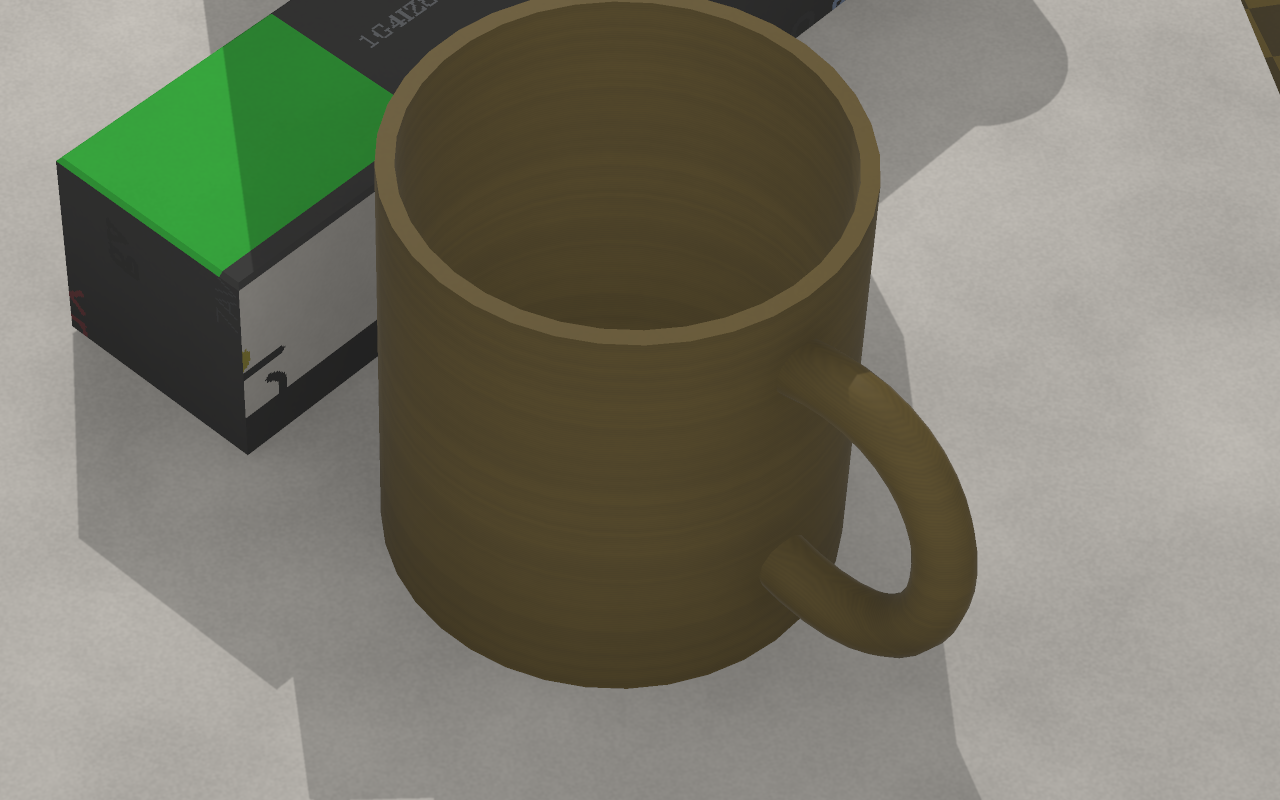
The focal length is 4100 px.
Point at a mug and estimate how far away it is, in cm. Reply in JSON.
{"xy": [654, 438], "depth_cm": 60.9}
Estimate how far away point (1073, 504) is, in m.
0.683
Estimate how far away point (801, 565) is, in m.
0.641
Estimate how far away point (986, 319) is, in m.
0.711
